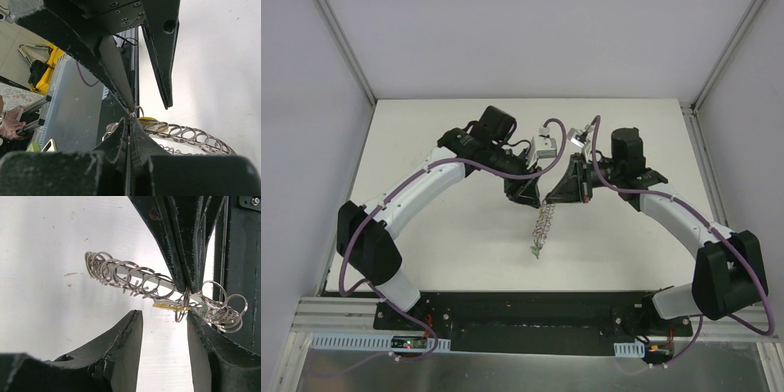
the surface at (198, 259) vs the surface at (222, 350) depth delta - 36 millimeters.
the surface at (52, 267) depth - 336 millimeters.
the surface at (48, 207) depth - 336 millimeters.
